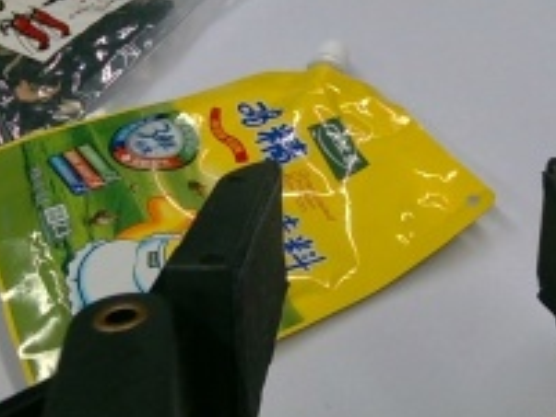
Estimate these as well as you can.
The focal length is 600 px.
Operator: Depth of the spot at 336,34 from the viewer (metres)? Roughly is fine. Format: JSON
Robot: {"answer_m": 0.37}
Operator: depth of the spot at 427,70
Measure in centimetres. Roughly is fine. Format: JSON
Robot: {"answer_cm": 34}
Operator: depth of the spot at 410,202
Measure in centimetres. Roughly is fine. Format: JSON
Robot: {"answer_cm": 28}
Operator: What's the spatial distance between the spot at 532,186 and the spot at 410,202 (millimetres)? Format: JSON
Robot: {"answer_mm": 67}
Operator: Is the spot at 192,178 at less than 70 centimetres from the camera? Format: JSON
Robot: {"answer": true}
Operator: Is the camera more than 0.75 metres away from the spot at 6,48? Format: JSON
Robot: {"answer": false}
